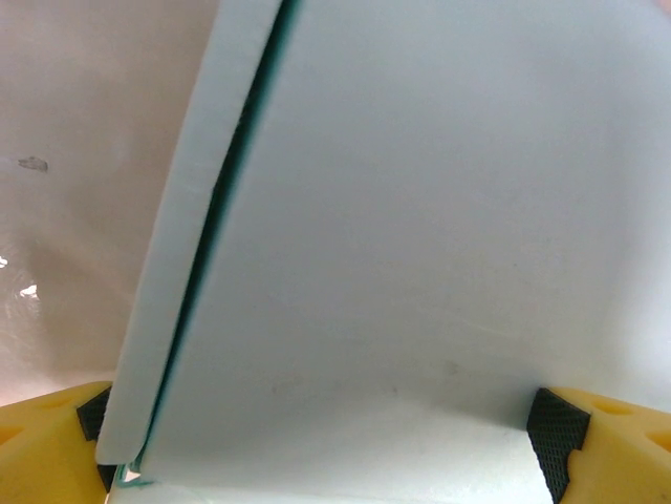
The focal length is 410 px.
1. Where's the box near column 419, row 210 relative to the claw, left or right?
Right, as far as I can tell.
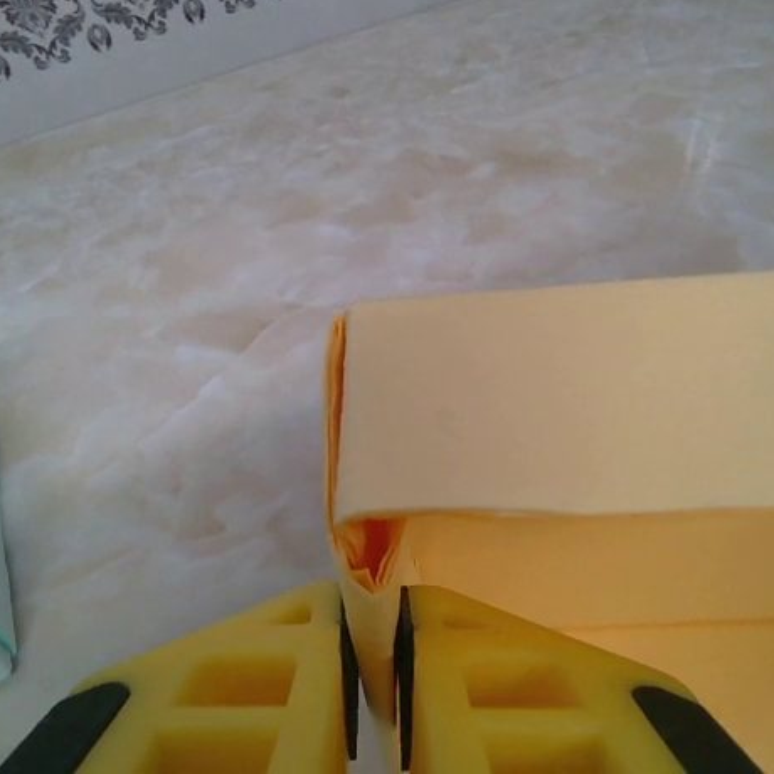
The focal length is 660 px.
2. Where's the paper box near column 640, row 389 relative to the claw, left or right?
Right, as far as I can tell.
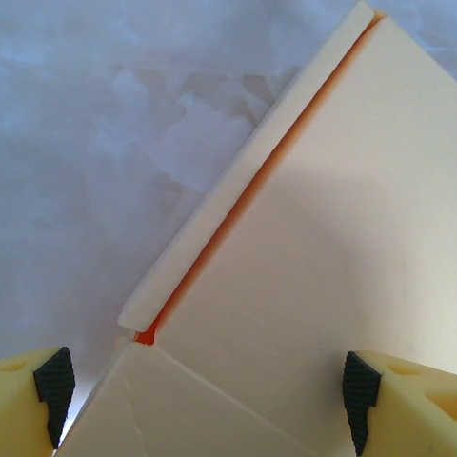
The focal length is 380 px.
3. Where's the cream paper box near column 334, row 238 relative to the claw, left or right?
Right, as far as I can tell.
